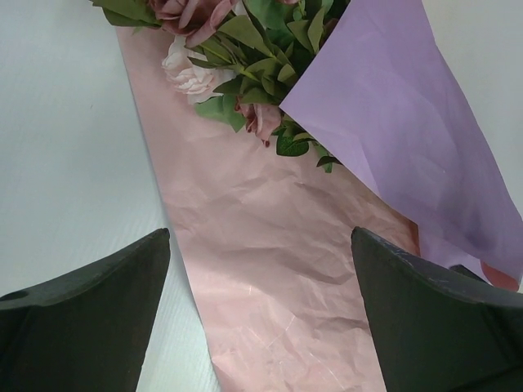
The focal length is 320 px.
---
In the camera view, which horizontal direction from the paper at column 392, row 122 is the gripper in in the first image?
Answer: Left
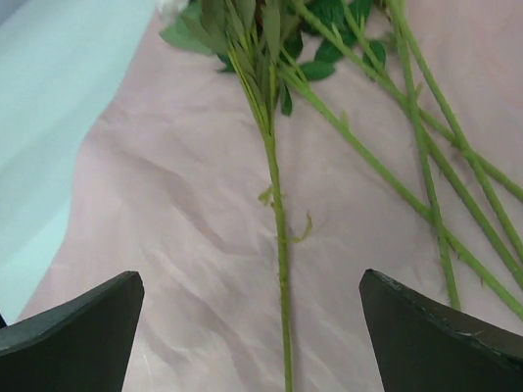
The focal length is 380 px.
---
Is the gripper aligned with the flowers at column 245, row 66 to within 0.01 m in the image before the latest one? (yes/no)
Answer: No
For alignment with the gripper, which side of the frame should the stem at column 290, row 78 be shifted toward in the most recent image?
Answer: Left
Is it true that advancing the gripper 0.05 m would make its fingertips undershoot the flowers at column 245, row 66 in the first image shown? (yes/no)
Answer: Yes
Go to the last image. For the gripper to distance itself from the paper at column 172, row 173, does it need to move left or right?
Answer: Right
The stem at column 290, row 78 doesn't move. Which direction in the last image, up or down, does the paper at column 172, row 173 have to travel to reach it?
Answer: Up
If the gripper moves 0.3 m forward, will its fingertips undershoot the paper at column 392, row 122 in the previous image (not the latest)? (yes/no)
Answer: No
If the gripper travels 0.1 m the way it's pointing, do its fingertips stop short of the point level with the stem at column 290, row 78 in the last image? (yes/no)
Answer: Yes
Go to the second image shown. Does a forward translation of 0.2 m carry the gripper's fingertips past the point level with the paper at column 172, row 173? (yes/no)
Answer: Yes
